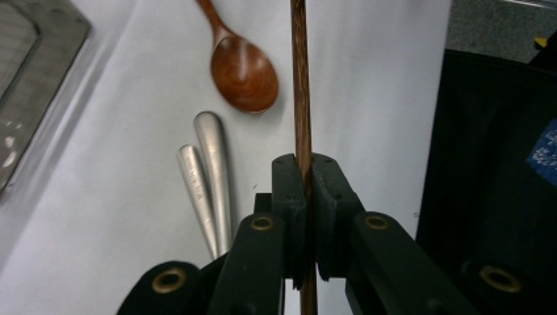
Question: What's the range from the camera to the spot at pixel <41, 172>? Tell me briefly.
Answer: From the viewpoint of this photo, the spot at pixel <41, 172> is 190mm away.

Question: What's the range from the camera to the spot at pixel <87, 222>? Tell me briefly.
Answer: From the viewpoint of this photo, the spot at pixel <87, 222> is 181mm away.

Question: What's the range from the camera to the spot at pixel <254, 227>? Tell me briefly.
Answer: From the viewpoint of this photo, the spot at pixel <254, 227> is 70mm away.

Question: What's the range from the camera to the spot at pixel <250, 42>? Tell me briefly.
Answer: From the viewpoint of this photo, the spot at pixel <250, 42> is 199mm away.

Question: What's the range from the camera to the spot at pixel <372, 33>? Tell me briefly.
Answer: From the viewpoint of this photo, the spot at pixel <372, 33> is 214mm away.

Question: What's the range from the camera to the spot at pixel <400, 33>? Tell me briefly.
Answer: From the viewpoint of this photo, the spot at pixel <400, 33> is 213mm away.

